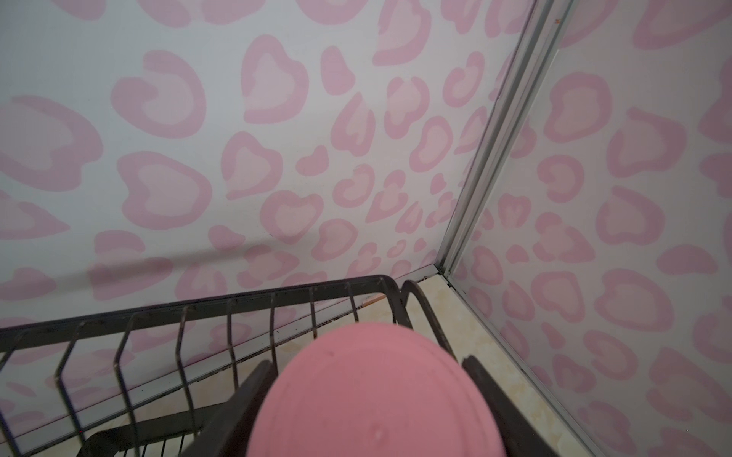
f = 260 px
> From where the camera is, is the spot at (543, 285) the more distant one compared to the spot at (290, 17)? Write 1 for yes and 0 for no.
1
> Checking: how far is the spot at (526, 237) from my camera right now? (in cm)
39.3cm.
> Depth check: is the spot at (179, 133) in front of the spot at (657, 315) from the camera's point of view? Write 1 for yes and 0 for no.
1
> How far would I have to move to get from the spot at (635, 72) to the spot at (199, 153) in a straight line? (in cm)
42.2cm.
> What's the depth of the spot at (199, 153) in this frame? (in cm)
22.2cm.
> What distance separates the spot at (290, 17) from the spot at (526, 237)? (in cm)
40.0cm.
